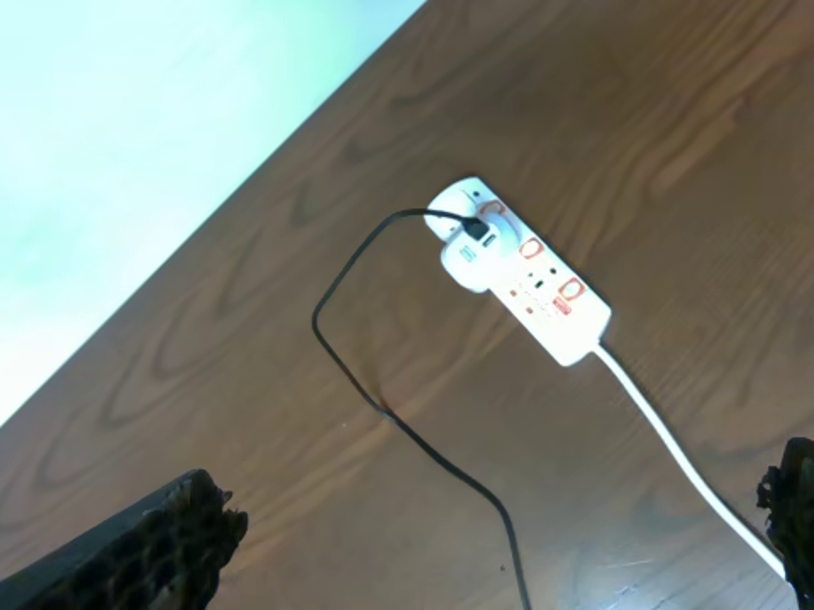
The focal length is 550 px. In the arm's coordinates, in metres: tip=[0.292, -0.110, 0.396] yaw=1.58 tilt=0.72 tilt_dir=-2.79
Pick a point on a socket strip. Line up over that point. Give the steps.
Socket strip: at (538, 287)
Where the gripper would land: (617, 452)
Error right in the image ~ -0.060 m
Error up in the image ~ 0.143 m
Image right, in the arm's axes = (cos(yaw), sin(yaw)) = (cos(1.58), sin(1.58)) = (-0.009, 1.000)
Image up, in the arm's axes = (-sin(yaw), cos(yaw)) = (-1.000, -0.009)
Move = error right * image right + error up * image up = -0.060 * (-0.009, 1.000) + 0.143 * (-1.000, -0.009) = (-0.142, -0.061) m
Target = tip + move = (0.292, -0.110) + (-0.142, -0.061) = (0.150, -0.171) m
Distance to move = sqrt((-0.142)**2 + (-0.061)**2) = 0.155 m
Lined up to begin with (within 0.02 m)? 0.155 >= 0.02, so no
